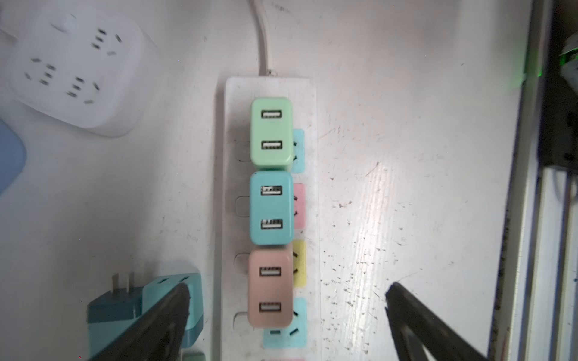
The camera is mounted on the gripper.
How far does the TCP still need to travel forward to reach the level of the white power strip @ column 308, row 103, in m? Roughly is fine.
0.12m.
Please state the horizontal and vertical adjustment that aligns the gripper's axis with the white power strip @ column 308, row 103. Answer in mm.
Right by 19mm, then up by 63mm.
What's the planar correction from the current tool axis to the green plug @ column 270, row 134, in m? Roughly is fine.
Left by 0.01m, then up by 0.05m.
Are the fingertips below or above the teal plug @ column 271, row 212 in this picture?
Below.
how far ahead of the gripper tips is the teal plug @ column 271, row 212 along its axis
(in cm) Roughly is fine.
4cm.
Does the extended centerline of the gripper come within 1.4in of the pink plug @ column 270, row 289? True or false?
True.
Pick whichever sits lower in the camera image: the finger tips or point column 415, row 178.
The finger tips.
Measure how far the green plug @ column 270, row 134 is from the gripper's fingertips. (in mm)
79mm.
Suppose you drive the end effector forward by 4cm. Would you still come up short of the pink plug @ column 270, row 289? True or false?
False.
